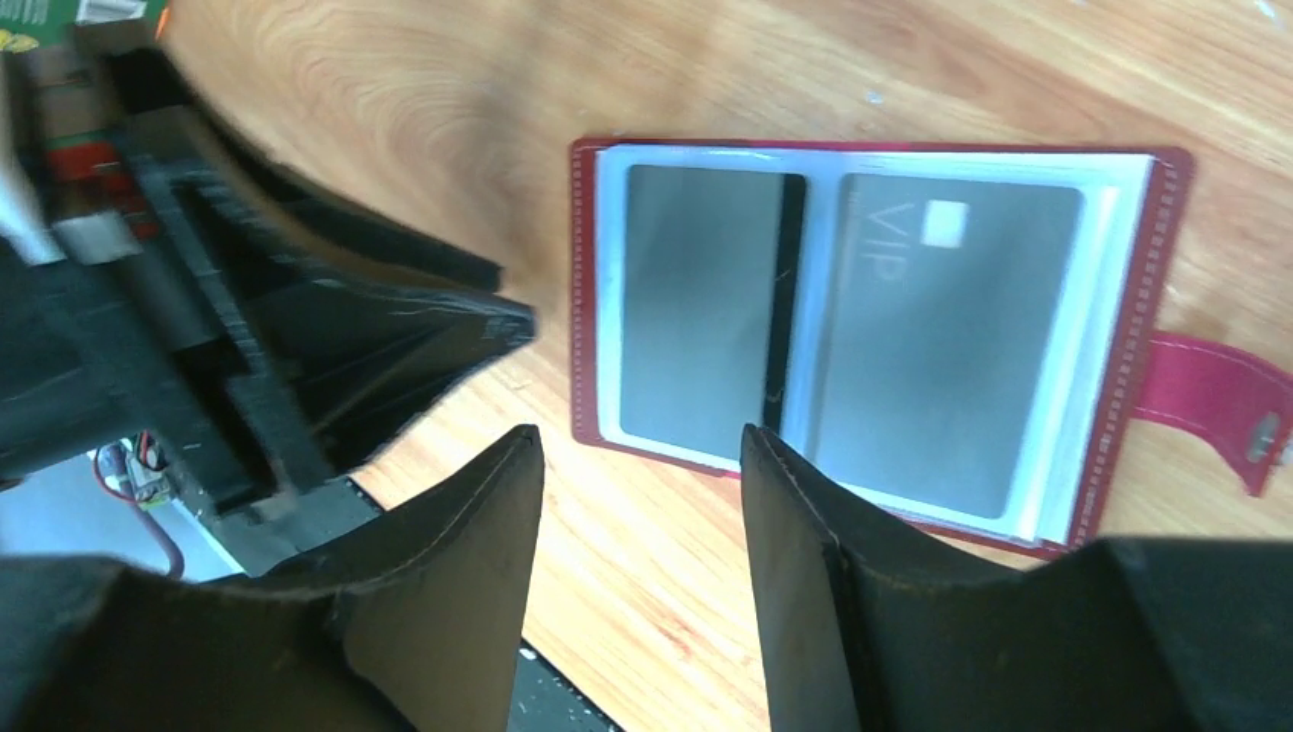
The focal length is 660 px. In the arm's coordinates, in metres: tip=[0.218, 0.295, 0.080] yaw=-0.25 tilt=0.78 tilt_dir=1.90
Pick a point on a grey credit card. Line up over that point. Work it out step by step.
Grey credit card: pixel (953, 244)
Where the gripper would land: (713, 379)
Offset right in the image: about 0.063 m
Offset up in the image: about 0.042 m
Image right, in the arm's axes = (cos(yaw), sin(yaw)) = (cos(-0.25), sin(-0.25)) = (0.969, -0.247)
Image up, in the arm's axes = (-sin(yaw), cos(yaw)) = (0.247, 0.969)
Move = offset right * image right + offset up * image up = 0.063 * (0.969, -0.247) + 0.042 * (0.247, 0.969) = (0.071, 0.025) m
Target = tip + move = (0.218, 0.295) + (0.071, 0.025) = (0.289, 0.320) m
Length of the move = sqrt(0.071^2 + 0.025^2) = 0.075 m
Already lined up (within 0.02 m)? 0.075 >= 0.02, so no
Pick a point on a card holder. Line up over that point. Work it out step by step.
Card holder: pixel (877, 298)
Where the gripper would land: (713, 379)
Offset right in the image: about 0.046 m
Offset up in the image: about 0.027 m
Image right, in the arm's axes = (cos(yaw), sin(yaw)) = (cos(-0.25), sin(-0.25)) = (0.969, -0.247)
Image up, in the arm's axes = (-sin(yaw), cos(yaw)) = (0.247, 0.969)
Move = offset right * image right + offset up * image up = 0.046 * (0.969, -0.247) + 0.027 * (0.247, 0.969) = (0.051, 0.015) m
Target = tip + move = (0.218, 0.295) + (0.051, 0.015) = (0.269, 0.310) m
Length of the move = sqrt(0.051^2 + 0.015^2) = 0.053 m
Already lined up (within 0.02 m)? 0.053 >= 0.02, so no
